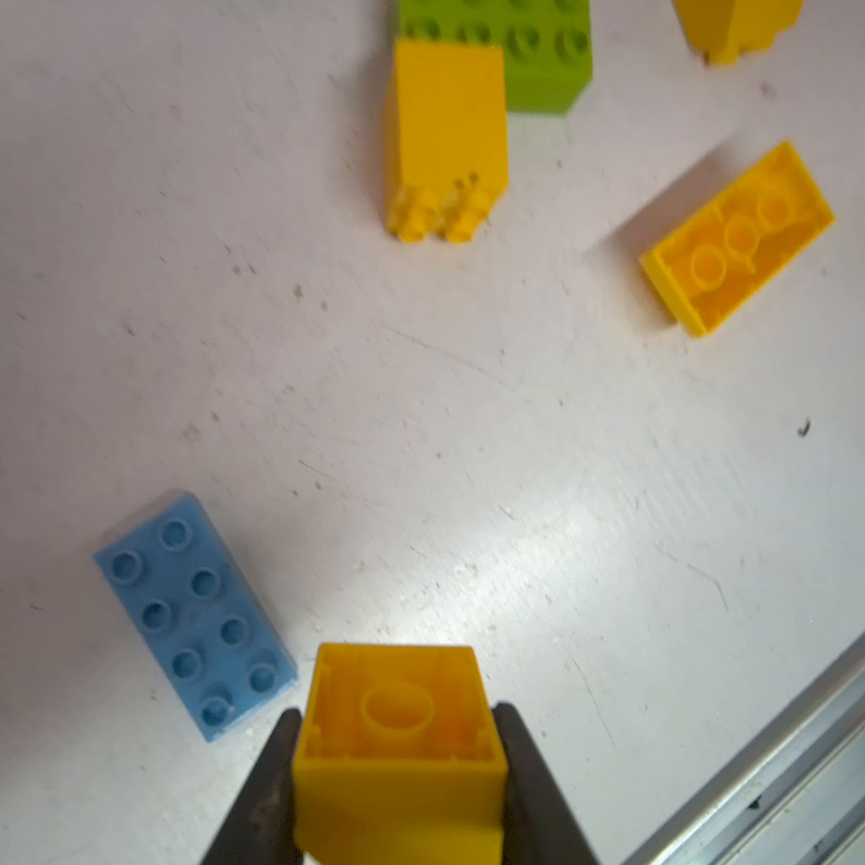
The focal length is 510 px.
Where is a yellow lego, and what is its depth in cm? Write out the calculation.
Position in the image: (401, 757)
Edges: (293, 779), (504, 784)
Size in pixels = sqrt((504 - 293)^2 + (784 - 779)^2) = 211 px
True size: about 3.1 cm
Depth = focal length * true size / size in pixels = 510 * 3.1 / 211 = 7.5 cm
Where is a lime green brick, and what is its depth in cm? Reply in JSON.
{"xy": [539, 30], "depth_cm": 16.0}
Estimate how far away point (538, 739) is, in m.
0.180
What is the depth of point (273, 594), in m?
0.167
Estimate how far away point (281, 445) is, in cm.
16.8
